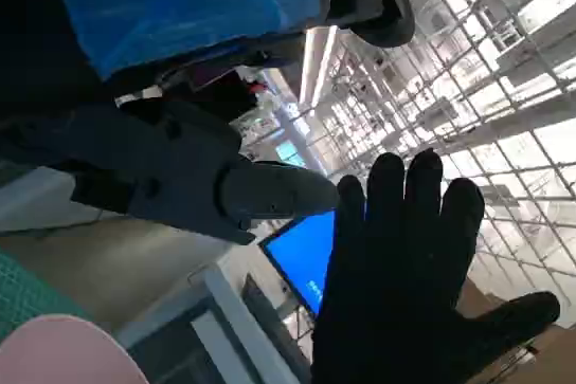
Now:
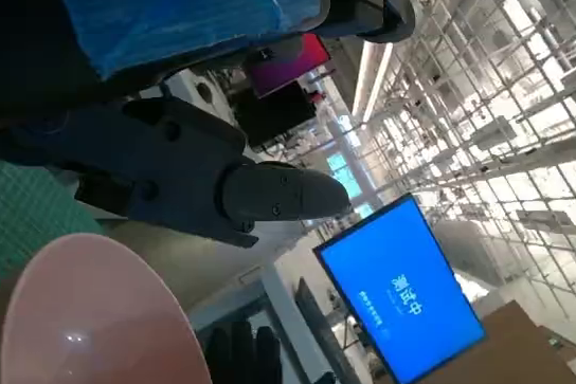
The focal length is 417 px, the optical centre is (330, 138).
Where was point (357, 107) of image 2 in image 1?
[304, 94]
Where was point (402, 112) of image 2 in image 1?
[349, 97]
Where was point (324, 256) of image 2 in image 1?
[270, 249]
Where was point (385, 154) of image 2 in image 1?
[335, 140]
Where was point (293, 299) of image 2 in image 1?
[240, 297]
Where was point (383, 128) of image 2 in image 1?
[332, 114]
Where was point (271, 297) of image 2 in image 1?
[217, 297]
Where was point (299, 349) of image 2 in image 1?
[248, 347]
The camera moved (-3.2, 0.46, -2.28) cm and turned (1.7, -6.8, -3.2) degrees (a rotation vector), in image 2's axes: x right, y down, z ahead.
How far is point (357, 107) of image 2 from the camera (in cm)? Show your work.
Same point in image 1: (304, 94)
Lens distortion: small
With the camera's turn undone = (304, 94) rotated by (-1.7, 6.8, 3.2) degrees = (356, 106)
Disparity in x = 356 - 357 = -1 px, too small to triangulate
Depth ~ 588.4 cm
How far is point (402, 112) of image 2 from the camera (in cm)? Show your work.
Same point in image 1: (349, 97)
Lens distortion: small
With the camera's turn undone = (349, 97) rotated by (-1.7, 6.8, 3.2) degrees = (401, 112)
Disparity in x = 401 - 402 = -1 px, too small to triangulate
Depth ~ 598.6 cm
